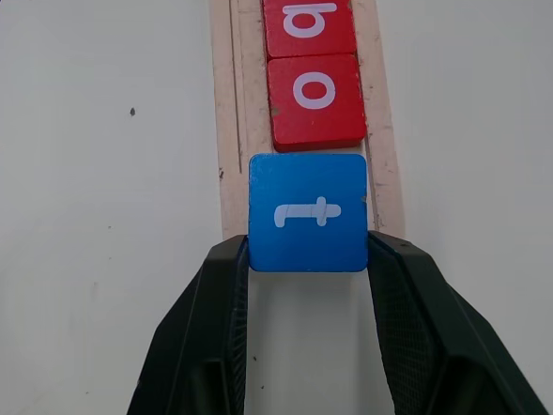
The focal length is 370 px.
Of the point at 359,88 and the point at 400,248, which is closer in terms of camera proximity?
the point at 400,248

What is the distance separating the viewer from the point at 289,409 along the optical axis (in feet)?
0.40

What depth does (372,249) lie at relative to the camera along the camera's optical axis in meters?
0.09

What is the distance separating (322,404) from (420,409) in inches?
2.63

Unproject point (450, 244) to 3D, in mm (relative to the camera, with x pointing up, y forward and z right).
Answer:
(-13, 132, 62)

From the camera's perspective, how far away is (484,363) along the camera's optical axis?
0.06m

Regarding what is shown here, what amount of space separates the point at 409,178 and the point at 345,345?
0.06 m

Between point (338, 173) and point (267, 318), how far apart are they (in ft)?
0.19

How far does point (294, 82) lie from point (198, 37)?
4.4 centimetres

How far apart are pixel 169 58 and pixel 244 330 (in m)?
0.11

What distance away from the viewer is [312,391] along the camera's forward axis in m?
0.12

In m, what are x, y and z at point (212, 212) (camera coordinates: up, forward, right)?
(-0.002, 0.132, -0.023)

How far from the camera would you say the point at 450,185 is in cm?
13.6

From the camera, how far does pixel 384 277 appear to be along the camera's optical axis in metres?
0.09

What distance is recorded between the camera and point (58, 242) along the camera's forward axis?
0.13 metres

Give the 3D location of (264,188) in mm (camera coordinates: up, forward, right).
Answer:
(5, 97, -3)

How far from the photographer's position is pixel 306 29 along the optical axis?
133 millimetres

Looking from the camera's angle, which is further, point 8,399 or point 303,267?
point 8,399

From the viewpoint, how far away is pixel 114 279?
0.13 m

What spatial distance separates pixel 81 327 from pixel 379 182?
117 mm
